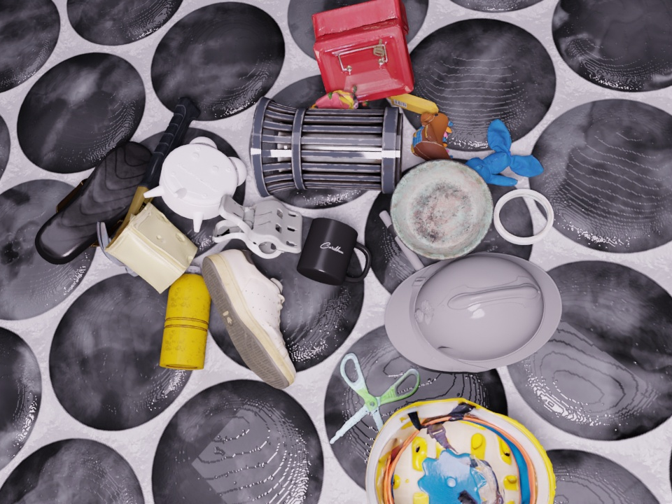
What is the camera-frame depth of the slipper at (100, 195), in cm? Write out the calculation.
Opposite edges: (149, 149), (45, 260)
True size parallel to the image plane ≈ 27.0 cm
Size in the image = √((149 − 45)² + (260 − 149)²) = 152 px
Focal length ≈ 640 px
Depth = focal length × true size ÷ size in the image = 640 × 27.0 ÷ 152 = 113.7 cm
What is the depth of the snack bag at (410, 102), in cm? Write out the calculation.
Opposite edges: (388, 97), (438, 112)
True size parallel to the image plane ≈ 9.2 cm
Size in the image = √((438 − 388)² + (112 − 97)²) = 52 px
Depth = focal length × true size ÷ size in the image = 640 × 9.2 ÷ 52 = 113.2 cm
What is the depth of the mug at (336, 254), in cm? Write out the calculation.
Opposite edges: (297, 263), (370, 263)
True size parallel to the image plane ≈ 11.9 cm
Size in the image = 370 − 297 = 73 px
Depth = focal length × true size ÷ size in the image = 640 × 11.9 ÷ 73 = 104.3 cm
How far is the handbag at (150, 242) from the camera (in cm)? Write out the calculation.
Opposite edges: (126, 225), (181, 275)
True size parallel to the image plane ≈ 12.2 cm
Size in the image = √((181 − 126)² + (275 − 225)²) = 74 px
Depth = focal length × true size ÷ size in the image = 640 × 12.2 ÷ 74 = 105.5 cm
